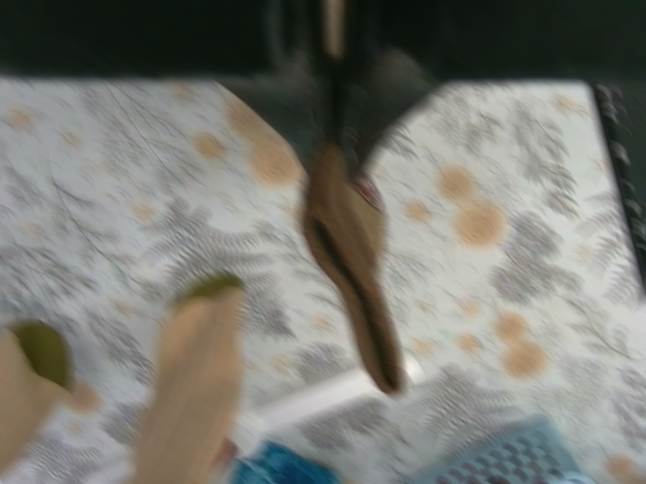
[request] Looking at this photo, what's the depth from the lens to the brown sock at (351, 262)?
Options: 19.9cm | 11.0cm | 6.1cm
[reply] 11.0cm
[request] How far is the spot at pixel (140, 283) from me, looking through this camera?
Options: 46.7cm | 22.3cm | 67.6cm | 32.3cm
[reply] 46.7cm
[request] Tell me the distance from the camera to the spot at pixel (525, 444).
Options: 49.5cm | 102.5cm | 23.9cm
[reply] 49.5cm
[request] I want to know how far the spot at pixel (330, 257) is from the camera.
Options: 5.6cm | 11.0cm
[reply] 11.0cm
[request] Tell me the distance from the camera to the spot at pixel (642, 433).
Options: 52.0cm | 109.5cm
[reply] 52.0cm
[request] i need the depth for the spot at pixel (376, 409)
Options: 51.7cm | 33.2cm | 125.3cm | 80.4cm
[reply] 51.7cm
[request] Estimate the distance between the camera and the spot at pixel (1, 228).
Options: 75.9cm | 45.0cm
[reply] 45.0cm
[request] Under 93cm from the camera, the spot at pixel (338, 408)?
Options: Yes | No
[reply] Yes
